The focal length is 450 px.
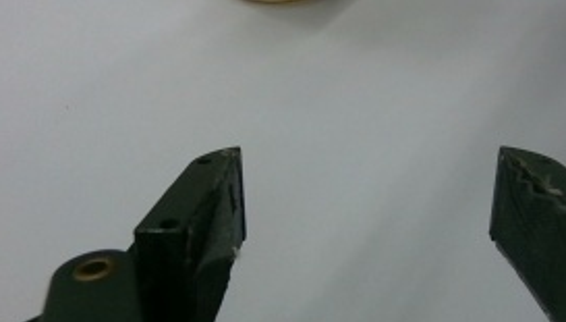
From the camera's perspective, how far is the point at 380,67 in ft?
0.969

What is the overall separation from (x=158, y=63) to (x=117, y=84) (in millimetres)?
30

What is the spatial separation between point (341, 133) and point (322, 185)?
39mm

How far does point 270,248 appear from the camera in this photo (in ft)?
0.694

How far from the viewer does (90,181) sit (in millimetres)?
247

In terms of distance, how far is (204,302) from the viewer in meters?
0.080

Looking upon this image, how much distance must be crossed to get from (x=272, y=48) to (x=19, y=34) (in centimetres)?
18.7

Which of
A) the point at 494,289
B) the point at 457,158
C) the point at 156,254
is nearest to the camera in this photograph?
the point at 156,254

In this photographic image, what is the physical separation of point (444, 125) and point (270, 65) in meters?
0.122

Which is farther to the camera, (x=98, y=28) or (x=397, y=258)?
(x=98, y=28)

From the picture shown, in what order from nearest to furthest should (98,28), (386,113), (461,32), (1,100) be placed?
1. (386,113)
2. (1,100)
3. (461,32)
4. (98,28)

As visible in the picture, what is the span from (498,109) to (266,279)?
173mm

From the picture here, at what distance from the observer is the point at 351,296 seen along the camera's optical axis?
19.3cm

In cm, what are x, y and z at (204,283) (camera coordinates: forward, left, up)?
(8.0, 1.3, -2.1)

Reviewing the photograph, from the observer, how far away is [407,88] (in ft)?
0.918

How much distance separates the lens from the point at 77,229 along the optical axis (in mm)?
227

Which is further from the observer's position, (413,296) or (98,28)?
(98,28)

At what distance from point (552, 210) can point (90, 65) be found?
30.7 cm

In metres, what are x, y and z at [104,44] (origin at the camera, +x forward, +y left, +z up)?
(0.331, 0.125, 0.082)

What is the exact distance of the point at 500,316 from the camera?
0.180 m

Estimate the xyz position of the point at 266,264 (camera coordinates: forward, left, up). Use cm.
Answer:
(20.6, 0.7, -4.6)

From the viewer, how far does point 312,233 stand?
21.5 cm
